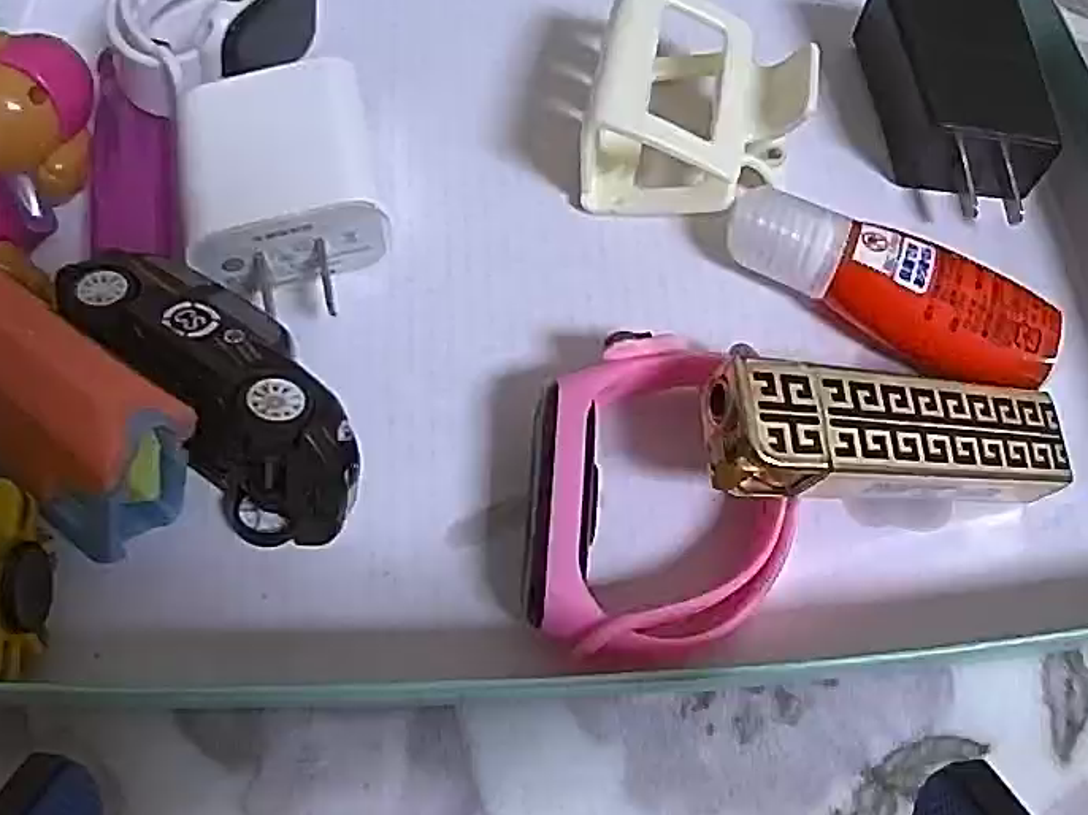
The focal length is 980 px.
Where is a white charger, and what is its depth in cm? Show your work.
Position in the image: (283, 200)
Edge pixels: (182, 215), (375, 169)
Apparent size = √((375 − 182)² + (215 − 169)²) = 198 px
Physical size ≈ 4.0 cm
Distance = focal length × physical size / apparent size = 980 × 4.0 / 198 = 19.8 cm
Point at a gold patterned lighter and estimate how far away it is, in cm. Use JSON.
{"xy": [793, 428], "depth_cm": 16.1}
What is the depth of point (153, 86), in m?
0.20
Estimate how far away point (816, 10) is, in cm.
24.2
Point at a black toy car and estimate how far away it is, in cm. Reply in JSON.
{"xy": [273, 443], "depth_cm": 16.0}
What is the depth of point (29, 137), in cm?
18.9
